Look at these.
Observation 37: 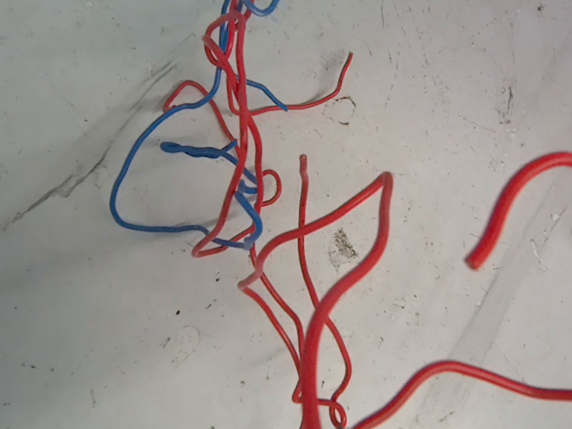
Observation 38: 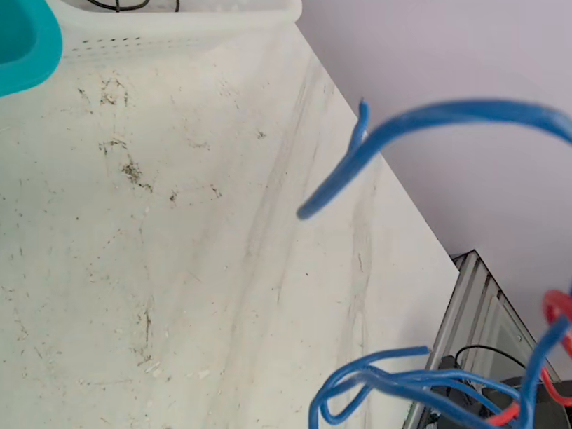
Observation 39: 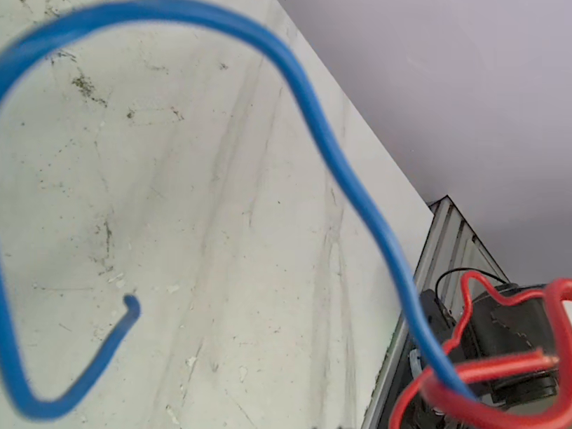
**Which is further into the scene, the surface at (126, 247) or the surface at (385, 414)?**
surface at (385, 414)

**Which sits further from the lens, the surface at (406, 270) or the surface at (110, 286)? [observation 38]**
surface at (406, 270)

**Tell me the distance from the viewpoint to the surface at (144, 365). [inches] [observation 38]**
13

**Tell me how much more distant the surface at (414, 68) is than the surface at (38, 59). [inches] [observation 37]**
3

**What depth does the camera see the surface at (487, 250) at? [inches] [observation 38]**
28

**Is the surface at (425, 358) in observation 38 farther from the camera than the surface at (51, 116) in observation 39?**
Yes.

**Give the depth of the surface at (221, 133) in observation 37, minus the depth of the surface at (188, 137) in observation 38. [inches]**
-6

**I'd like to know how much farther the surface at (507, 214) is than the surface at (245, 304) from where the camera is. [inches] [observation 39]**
13

